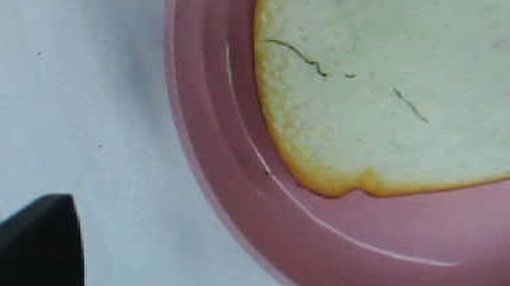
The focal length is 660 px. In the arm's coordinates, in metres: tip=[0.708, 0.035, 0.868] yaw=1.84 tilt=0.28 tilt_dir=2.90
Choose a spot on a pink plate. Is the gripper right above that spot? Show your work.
Pink plate: at (439, 266)
Where the gripper would land: (260, 117)
Error right in the picture ~ 0.071 m
Error up in the picture ~ -0.062 m
Picture right, in the arm's axes = (cos(yaw), sin(yaw)) = (cos(1.84), sin(1.84)) = (-0.266, 0.964)
Picture up, in the arm's axes = (-sin(yaw), cos(yaw)) = (-0.964, -0.266)
Move = error right * picture right + error up * picture up = 0.071 * (-0.266, 0.964) + (-0.062) * (-0.964, -0.266) = (0.041, 0.085) m
Target = tip + move = (0.708, 0.035) + (0.041, 0.085) = (0.749, 0.120) m
Length of the move = sqrt(0.041**2 + 0.085**2) = 0.094 m
Lined up (within 0.02 m)? 0.094 >= 0.02, so no
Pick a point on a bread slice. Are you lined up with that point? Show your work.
Bread slice: at (439, 43)
Where the gripper would land: (260, 117)
Error right in the picture ~ 0.060 m
Error up in the picture ~ 0.027 m
Picture right, in the arm's axes = (cos(yaw), sin(yaw)) = (cos(1.84), sin(1.84)) = (-0.266, 0.964)
Picture up, in the arm's axes = (-sin(yaw), cos(yaw)) = (-0.964, -0.266)
Move = error right * picture right + error up * picture up = 0.060 * (-0.266, 0.964) + 0.027 * (-0.964, -0.266) = (-0.042, 0.051) m
Target = tip + move = (0.708, 0.035) + (-0.042, 0.051) = (0.666, 0.086) m
Length of the move = sqrt((-0.042)**2 + 0.051**2) = 0.066 m
Lined up (within 0.02 m)? 0.066 >= 0.02, so no
